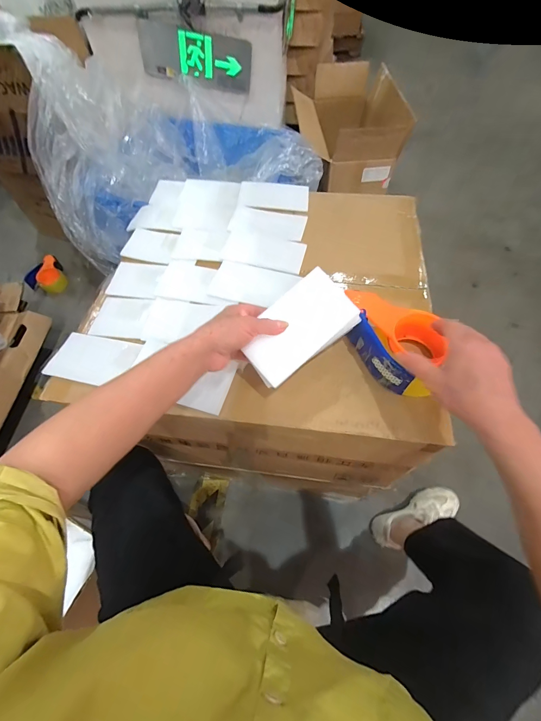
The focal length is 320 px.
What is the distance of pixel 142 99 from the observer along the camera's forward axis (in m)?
1.052

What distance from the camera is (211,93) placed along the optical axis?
3.690 ft

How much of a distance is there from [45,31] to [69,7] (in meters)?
0.125

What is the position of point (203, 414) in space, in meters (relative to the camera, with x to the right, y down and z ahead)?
(-0.088, 0.071, 0.421)

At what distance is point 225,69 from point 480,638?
5.160 ft

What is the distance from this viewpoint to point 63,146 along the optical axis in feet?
3.078

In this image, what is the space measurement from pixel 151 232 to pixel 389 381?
1.678 feet

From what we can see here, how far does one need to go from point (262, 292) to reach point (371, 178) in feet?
3.312

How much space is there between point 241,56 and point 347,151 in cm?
46.1

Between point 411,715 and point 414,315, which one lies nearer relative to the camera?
point 411,715

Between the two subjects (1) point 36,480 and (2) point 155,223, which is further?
(2) point 155,223

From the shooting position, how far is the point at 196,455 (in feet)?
2.120

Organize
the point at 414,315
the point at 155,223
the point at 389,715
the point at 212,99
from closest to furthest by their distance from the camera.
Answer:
the point at 389,715, the point at 414,315, the point at 155,223, the point at 212,99

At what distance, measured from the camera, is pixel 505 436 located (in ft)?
0.866

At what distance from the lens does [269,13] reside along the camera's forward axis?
0.982 m

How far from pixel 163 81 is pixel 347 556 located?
164.2cm

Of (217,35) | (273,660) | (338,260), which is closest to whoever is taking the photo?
(273,660)

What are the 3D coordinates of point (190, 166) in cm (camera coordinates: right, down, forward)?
(-29.1, -71.0, 116.6)

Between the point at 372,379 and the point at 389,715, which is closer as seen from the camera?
the point at 389,715

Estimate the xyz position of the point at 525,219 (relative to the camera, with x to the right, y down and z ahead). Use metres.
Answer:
(1.202, -0.667, 1.504)

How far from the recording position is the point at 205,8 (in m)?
0.955

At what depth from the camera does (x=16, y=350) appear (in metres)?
1.052

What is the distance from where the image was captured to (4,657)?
0.557ft
